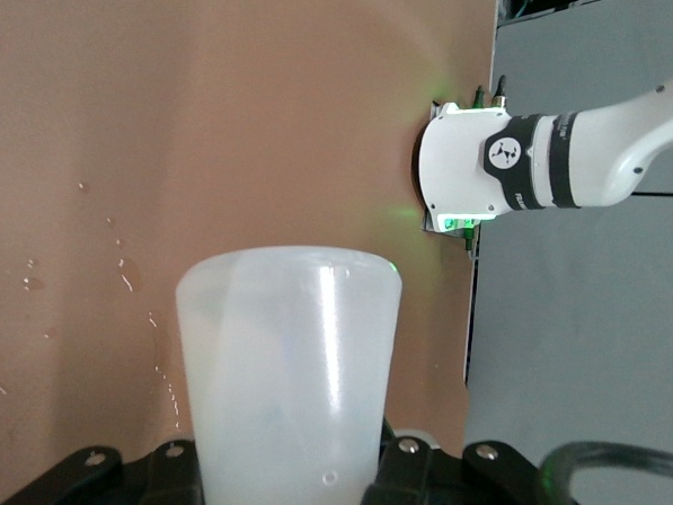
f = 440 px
**Next: depth of the spot at [368, 228] minus depth of the spot at [231, 329]. Answer in inches.**
16.1

**Next: depth of the spot at [398, 371] minus depth of the spot at [446, 498]. Answer in inches.**
19.4

**Next: depth of the spot at [398, 151] minus depth of the sauce seen at [291, 360]. Answer in inches.**
17.6

**Next: depth of the spot at [387, 219] minus depth of the spot at [64, 496]. Answer in inches.**
17.9

